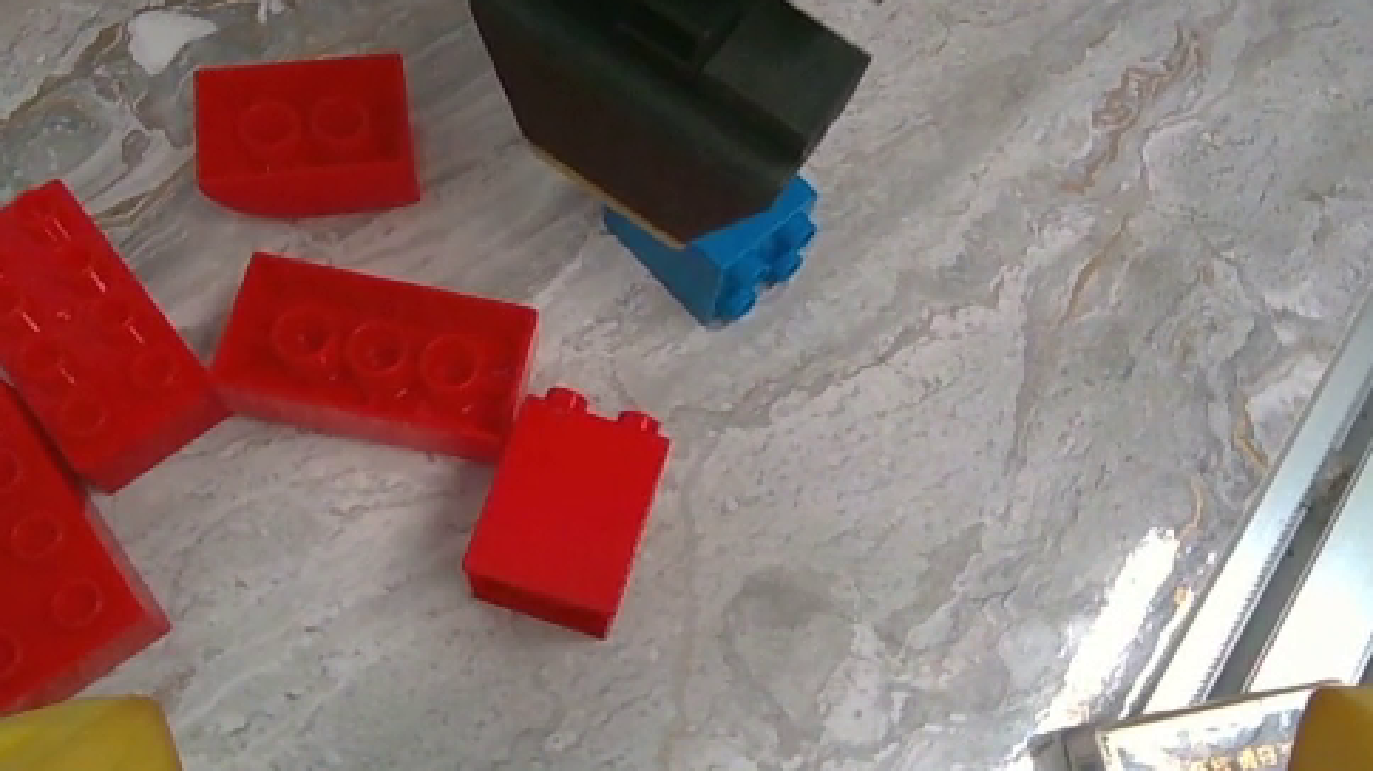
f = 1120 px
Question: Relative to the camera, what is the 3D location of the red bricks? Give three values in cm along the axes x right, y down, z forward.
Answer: (-7.4, 0.3, 24.1)

